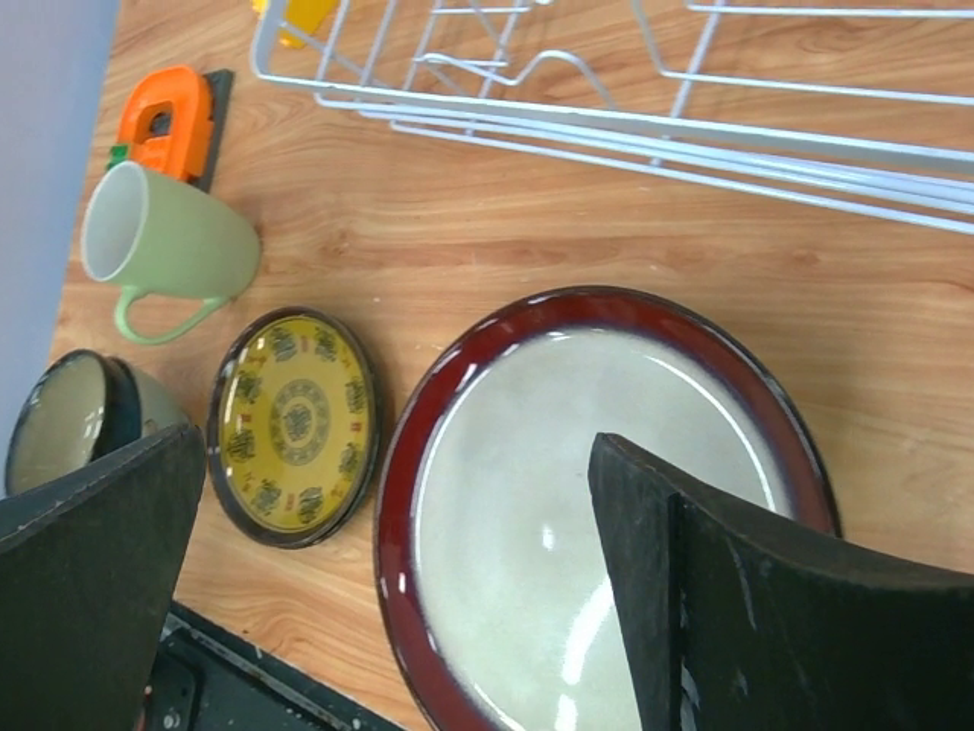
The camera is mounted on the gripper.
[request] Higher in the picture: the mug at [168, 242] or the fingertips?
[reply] the mug at [168, 242]
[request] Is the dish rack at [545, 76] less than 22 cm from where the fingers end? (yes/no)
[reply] no
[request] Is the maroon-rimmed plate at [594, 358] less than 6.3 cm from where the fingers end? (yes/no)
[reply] no
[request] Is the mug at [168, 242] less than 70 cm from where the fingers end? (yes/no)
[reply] yes
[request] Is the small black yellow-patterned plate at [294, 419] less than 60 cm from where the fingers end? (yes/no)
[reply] yes
